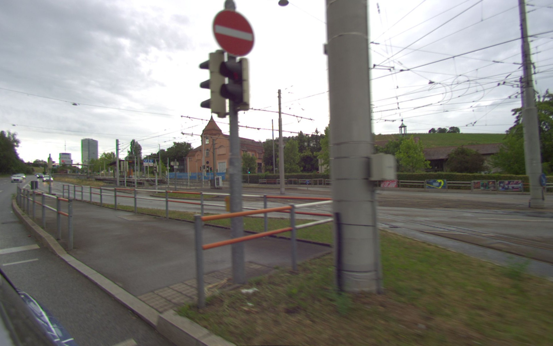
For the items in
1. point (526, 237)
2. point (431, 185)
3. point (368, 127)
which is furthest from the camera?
point (431, 185)

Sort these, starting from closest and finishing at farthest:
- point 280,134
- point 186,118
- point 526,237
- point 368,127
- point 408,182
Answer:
point 368,127
point 526,237
point 280,134
point 186,118
point 408,182

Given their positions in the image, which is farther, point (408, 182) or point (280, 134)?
point (408, 182)

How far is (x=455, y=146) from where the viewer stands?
58.7 m

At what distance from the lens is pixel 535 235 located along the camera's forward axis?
6.96 metres

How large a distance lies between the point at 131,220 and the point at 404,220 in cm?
931

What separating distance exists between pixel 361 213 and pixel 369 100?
927 cm

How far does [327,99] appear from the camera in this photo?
11.8 ft

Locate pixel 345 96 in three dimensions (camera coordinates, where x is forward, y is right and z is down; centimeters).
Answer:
(325, 83, -83)

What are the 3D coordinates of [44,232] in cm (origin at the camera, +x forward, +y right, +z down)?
(766, -606, 156)

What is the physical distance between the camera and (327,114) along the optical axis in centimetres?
362

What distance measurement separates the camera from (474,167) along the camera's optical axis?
152ft

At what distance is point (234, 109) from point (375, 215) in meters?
8.97

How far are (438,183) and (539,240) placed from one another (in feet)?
85.5

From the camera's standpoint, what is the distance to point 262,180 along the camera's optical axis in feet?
180

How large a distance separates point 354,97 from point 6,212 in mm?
17584

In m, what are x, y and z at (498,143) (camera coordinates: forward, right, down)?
(56.16, 44.26, -5.39)

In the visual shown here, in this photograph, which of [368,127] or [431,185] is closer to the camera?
[368,127]

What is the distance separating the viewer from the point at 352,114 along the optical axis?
3.25 meters

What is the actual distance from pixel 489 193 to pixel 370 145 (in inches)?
1217

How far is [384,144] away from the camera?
59302 millimetres

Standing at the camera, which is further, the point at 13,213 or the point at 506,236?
the point at 13,213

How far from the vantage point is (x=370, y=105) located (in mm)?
3314
